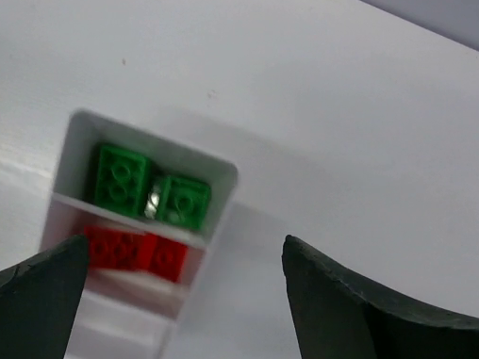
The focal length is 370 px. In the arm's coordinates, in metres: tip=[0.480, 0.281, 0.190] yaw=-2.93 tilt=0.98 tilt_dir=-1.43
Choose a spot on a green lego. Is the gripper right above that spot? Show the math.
Green lego: at (123, 170)
Spot straight below the gripper: (174, 241)
Gap right in the image ≈ -0.036 m
Gap up in the image ≈ 0.050 m
Image right, in the arm's axes = (cos(yaw), sin(yaw)) = (cos(-2.93), sin(-2.93)) = (-0.978, -0.210)
Image up, in the arm's axes = (-sin(yaw), cos(yaw)) = (0.210, -0.978)
Move = gap right · image right + gap up · image up = -0.036 · (-0.978, -0.210) + 0.050 · (0.210, -0.978) = (0.046, -0.041) m
Goal = tip + move = (0.480, 0.281) + (0.046, -0.041) = (0.526, 0.240) m
Length of the move = √(0.046² + (-0.041)²) = 0.062 m
Lined up (within 0.02 m)? 0.062 ≥ 0.02, so no
